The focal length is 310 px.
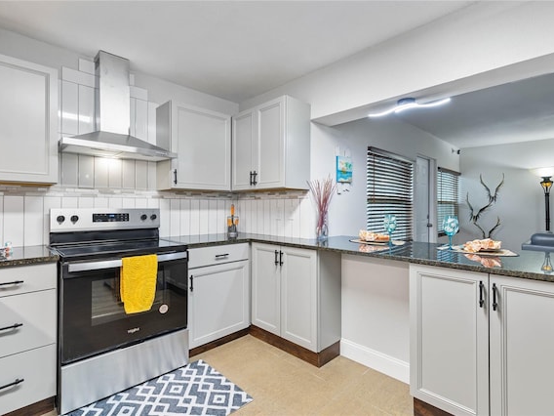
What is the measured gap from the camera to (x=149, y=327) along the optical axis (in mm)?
2221

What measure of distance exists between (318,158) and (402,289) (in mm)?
1383

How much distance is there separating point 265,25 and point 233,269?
196 cm

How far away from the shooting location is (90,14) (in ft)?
6.62

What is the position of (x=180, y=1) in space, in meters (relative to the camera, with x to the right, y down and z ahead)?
(-0.58, -1.26, 1.89)

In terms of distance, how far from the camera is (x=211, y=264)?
8.67ft

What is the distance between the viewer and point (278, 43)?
2.36 m

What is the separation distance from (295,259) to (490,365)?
1.43 metres

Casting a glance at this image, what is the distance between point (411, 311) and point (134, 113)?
2.75 m

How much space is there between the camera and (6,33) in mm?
2231

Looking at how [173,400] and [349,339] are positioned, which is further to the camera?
[349,339]

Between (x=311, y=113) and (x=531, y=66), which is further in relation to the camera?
(x=311, y=113)

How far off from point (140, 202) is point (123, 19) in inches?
58.1

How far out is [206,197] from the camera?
3368 mm

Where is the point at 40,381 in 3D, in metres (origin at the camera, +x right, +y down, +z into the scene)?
(-1.37, 1.00, 1.83)

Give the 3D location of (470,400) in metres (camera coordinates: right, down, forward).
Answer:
(1.01, 1.00, 1.57)

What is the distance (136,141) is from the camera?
2549mm

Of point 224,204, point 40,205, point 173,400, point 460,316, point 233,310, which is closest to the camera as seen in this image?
point 460,316

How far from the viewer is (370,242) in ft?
7.99

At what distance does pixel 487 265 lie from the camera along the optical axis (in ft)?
5.01

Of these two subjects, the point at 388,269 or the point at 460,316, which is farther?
the point at 388,269

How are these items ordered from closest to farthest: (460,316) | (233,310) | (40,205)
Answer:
(460,316), (40,205), (233,310)

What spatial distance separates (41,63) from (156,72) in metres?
0.84
